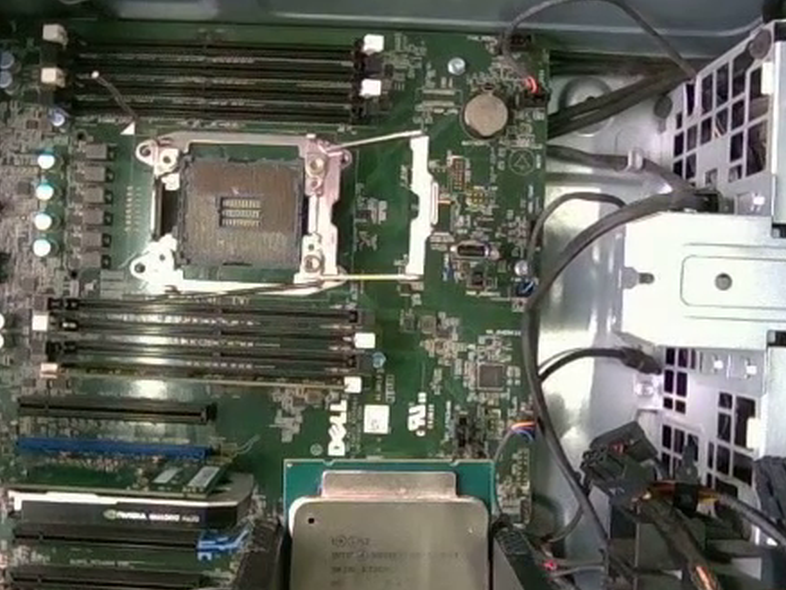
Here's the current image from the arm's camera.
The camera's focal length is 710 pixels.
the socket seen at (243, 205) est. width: 9cm
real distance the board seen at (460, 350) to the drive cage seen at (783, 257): 14cm
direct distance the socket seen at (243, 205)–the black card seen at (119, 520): 15cm
